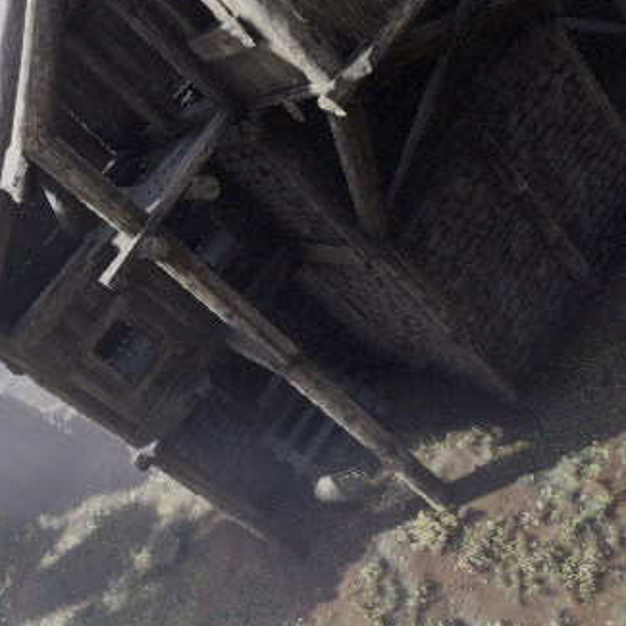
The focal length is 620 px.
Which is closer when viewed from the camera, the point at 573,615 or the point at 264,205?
the point at 573,615

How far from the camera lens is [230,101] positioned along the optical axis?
8097 mm

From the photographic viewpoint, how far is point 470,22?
8.19 m

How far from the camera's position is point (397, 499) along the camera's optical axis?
1193 cm

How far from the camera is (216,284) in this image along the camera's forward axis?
27.5 ft

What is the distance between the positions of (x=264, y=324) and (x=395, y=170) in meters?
2.92

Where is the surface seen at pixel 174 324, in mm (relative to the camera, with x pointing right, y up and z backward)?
(-2460, -214, -10838)

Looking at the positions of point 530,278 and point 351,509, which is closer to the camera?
point 530,278

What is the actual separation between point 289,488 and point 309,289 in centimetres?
482

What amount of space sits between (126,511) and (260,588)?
8.06 m

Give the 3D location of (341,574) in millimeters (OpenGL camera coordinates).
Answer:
(548, -5080, -11836)

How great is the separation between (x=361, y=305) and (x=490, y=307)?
102 inches

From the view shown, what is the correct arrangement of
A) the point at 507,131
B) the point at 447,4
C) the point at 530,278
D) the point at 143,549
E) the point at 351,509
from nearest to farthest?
the point at 447,4 → the point at 507,131 → the point at 530,278 → the point at 351,509 → the point at 143,549

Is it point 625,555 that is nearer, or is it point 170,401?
point 625,555

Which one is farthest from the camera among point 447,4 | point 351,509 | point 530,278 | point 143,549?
point 143,549

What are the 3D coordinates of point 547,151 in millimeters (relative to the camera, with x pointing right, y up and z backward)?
(4080, 2806, -10873)

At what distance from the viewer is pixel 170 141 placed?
10.5 metres

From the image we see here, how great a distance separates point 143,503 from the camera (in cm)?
1919

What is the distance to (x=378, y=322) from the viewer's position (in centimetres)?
1256

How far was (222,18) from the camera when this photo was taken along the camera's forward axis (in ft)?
21.8

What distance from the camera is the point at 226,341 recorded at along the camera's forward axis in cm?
1073

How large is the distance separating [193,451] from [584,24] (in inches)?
484

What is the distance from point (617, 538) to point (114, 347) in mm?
11418
